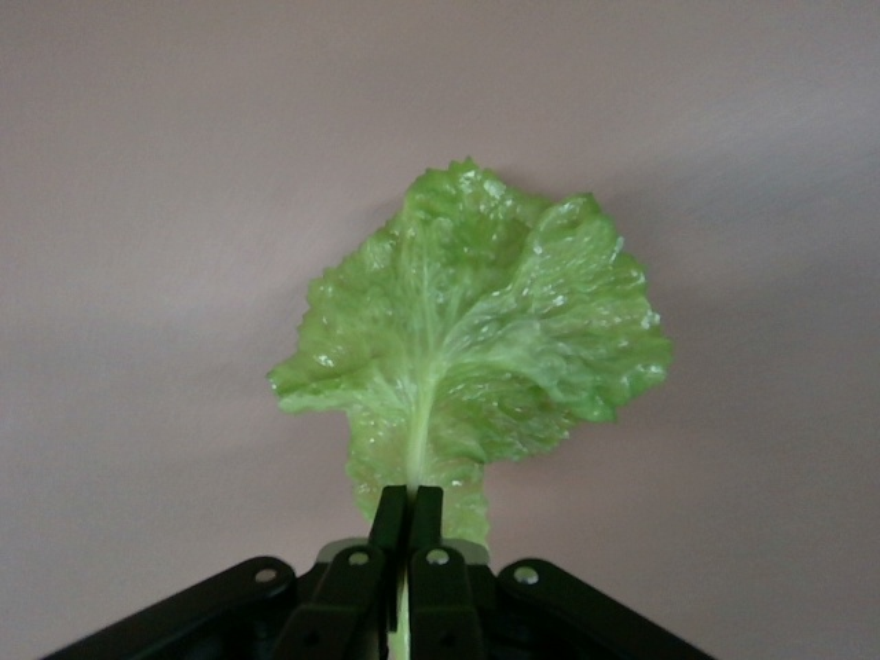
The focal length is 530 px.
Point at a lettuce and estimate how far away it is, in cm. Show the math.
Pixel: (487, 323)
Edge pixels: (350, 452), (607, 217)
Apparent size = sqrt((607 - 350)**2 + (452 - 217)**2) = 348 px
True size ~ 11.8 cm
Depth = focal length * true size / apparent size = 530 * 11.8 / 348 = 18.0 cm
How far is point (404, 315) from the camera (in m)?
0.175
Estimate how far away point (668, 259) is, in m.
0.237
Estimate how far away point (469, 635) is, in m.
0.089
